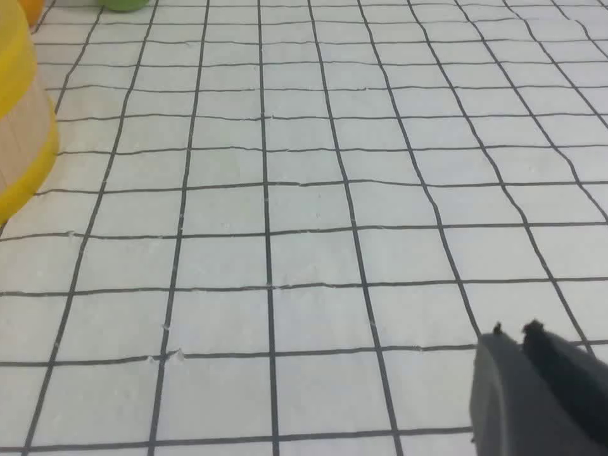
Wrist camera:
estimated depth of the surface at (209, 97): 419 mm
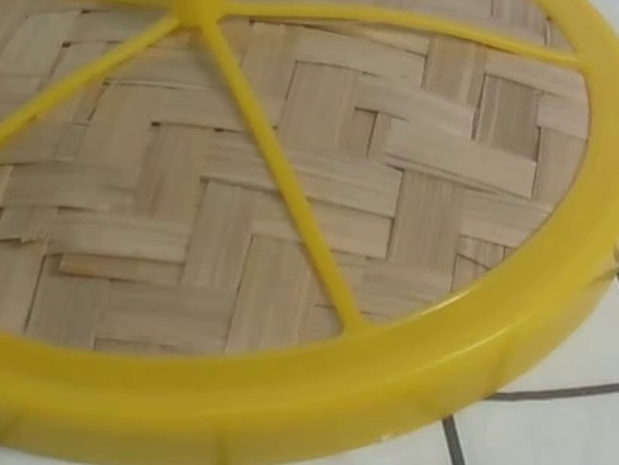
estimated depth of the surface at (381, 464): 274 mm
